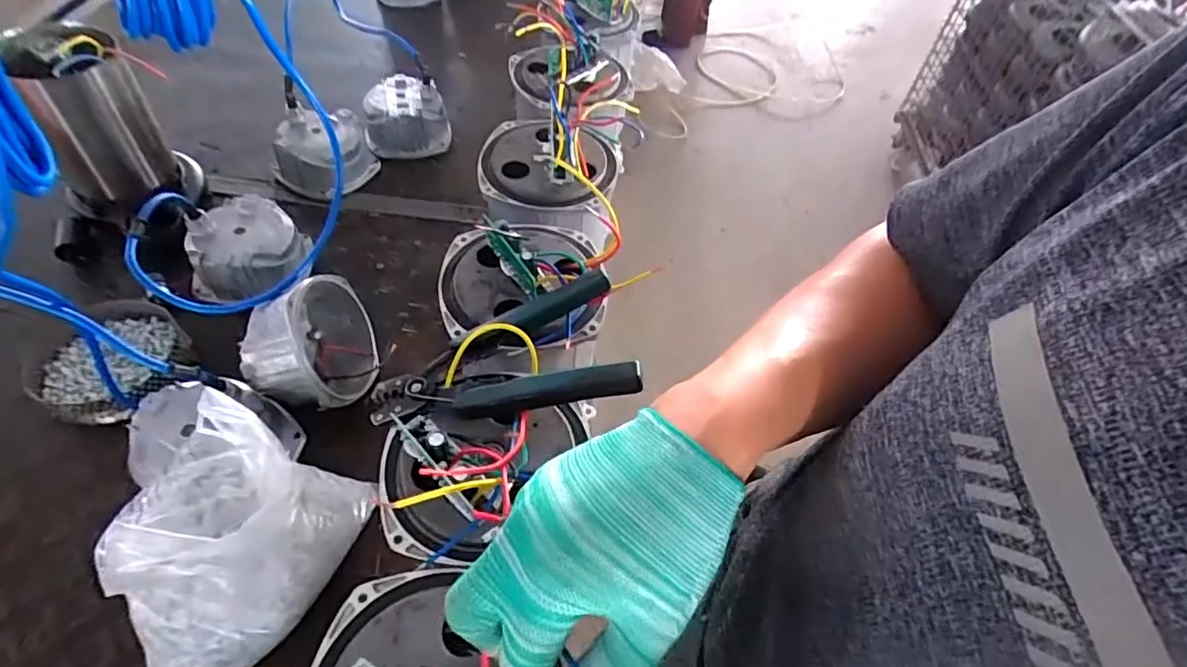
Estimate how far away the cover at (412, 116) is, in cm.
91.4
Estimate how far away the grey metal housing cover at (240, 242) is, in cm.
72.1
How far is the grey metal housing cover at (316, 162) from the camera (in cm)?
85.0
